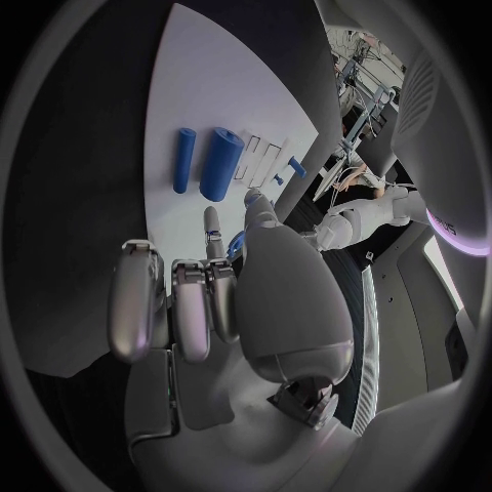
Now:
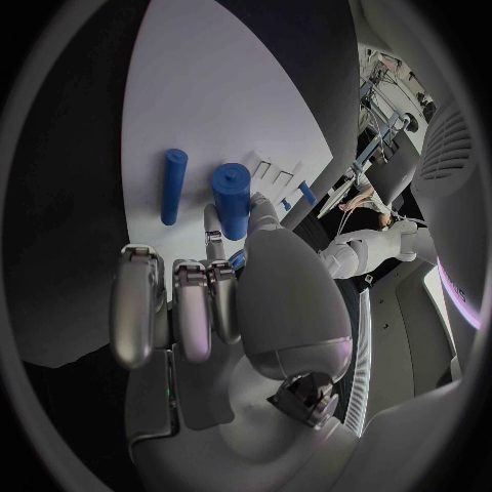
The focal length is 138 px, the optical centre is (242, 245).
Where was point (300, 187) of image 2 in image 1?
[290, 162]
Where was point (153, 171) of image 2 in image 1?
[169, 146]
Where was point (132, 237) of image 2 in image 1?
[148, 208]
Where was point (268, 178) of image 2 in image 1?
[259, 151]
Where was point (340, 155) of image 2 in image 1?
[326, 131]
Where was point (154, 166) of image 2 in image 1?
[170, 142]
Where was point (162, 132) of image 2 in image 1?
[177, 115]
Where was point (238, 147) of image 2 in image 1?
[233, 126]
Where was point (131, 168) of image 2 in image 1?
[153, 143]
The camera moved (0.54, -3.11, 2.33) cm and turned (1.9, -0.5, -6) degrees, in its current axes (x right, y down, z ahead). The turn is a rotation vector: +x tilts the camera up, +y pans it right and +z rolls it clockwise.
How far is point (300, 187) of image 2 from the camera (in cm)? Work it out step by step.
In image 1: (290, 162)
Lens distortion: too large to triangulate
Depth ~ 24.9 cm
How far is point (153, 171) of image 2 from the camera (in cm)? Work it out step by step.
In image 1: (169, 146)
Lens distortion: too large to triangulate
Depth ~ 7.7 cm
